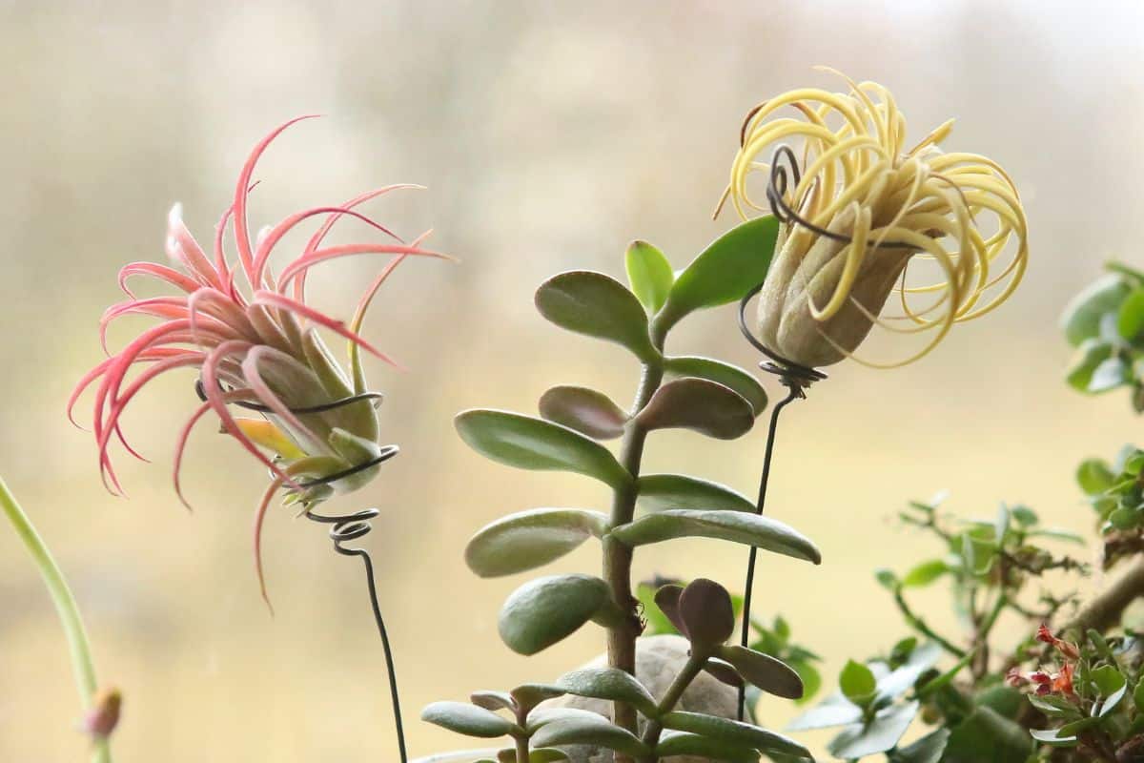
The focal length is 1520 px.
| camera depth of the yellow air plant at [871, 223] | 35 centimeters |
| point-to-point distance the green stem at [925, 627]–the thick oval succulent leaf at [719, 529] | 14 centimeters |
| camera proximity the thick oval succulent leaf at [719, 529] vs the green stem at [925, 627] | the thick oval succulent leaf |
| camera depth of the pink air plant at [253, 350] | 33 centimeters |
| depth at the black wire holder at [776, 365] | 36 centimeters |
